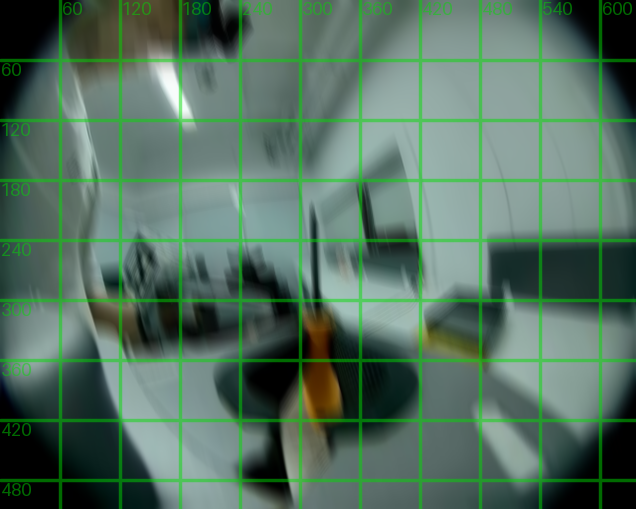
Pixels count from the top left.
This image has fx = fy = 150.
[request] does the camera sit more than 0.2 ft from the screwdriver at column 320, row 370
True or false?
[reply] True
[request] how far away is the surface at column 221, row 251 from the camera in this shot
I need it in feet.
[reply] 8.1
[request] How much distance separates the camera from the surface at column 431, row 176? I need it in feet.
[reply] 2.4
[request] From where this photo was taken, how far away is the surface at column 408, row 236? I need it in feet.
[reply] 3.9
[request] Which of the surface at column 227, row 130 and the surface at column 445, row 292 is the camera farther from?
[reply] surface at column 227, row 130
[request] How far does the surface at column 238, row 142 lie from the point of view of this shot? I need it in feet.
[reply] 8.1
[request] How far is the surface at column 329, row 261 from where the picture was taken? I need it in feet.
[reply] 8.8
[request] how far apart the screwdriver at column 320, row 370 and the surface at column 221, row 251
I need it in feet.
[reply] 9.8
